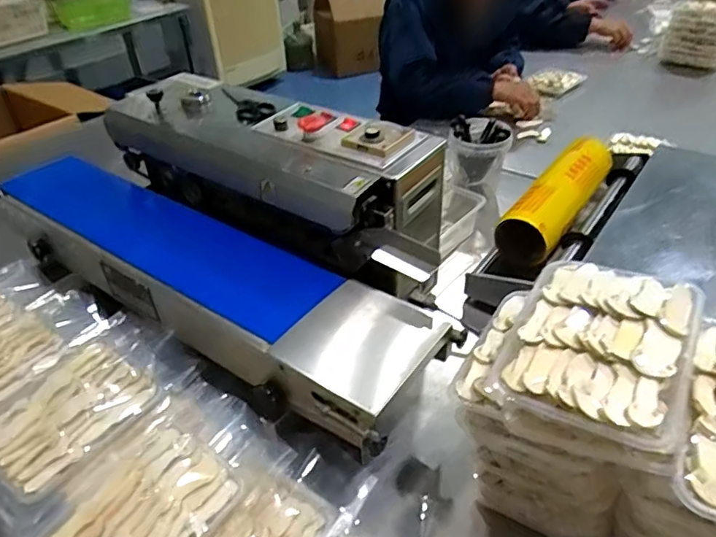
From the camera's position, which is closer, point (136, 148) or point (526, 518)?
point (526, 518)

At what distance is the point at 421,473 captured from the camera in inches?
24.71

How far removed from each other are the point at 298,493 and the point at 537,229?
50.6cm

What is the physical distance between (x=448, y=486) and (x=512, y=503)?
0.283 ft

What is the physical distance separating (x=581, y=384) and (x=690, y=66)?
168.2 centimetres

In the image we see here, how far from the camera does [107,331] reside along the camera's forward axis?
722 millimetres

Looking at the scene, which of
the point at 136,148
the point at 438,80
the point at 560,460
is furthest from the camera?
the point at 438,80

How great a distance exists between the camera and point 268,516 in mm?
557

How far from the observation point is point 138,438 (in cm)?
61.5

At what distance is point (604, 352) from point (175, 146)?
0.64 metres

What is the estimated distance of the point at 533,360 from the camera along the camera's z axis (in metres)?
0.43

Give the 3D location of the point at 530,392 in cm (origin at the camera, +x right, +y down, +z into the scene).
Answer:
(13.4, 9.6, 41.2)

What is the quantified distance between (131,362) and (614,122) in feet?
5.47

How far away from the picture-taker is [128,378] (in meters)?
0.65

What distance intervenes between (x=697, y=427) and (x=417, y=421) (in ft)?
1.13

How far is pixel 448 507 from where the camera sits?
22.97 inches

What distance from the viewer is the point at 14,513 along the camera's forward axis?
0.56 meters

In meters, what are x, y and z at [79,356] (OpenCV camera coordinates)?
(-0.356, 0.112, 0.681)

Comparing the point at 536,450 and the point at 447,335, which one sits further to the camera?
the point at 447,335

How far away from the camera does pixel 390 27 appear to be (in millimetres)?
1486

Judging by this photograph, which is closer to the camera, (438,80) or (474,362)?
(474,362)

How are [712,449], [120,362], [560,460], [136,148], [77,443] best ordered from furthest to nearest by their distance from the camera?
[136,148] > [120,362] > [77,443] > [560,460] > [712,449]

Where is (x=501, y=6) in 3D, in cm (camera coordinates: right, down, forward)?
(39.2, -71.5, 145.3)
